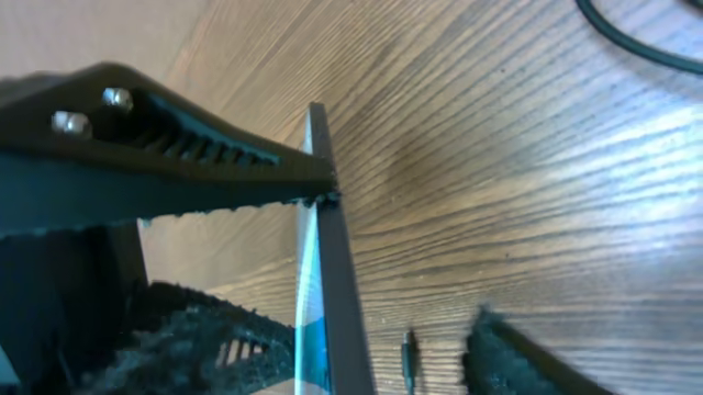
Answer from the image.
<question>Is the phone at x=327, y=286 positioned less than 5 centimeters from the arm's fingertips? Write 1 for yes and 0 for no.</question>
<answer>1</answer>
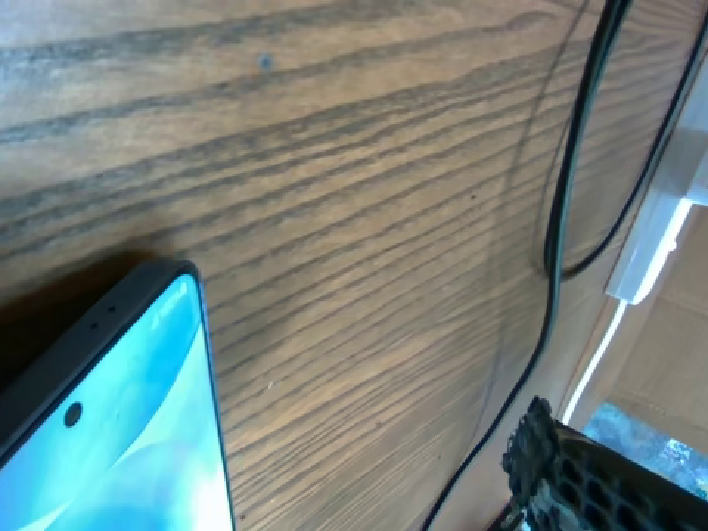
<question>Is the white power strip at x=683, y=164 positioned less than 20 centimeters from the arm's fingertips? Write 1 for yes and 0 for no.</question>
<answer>0</answer>
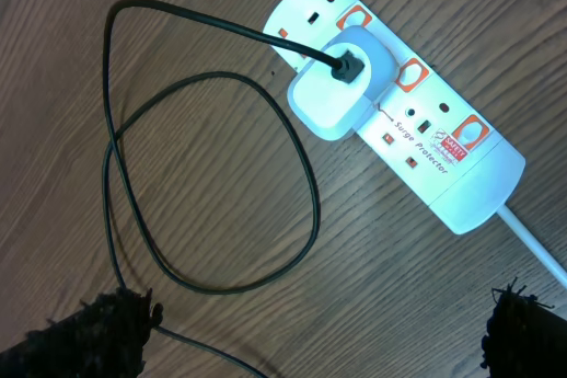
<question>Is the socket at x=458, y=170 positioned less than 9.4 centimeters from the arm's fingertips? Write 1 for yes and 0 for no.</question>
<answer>0</answer>
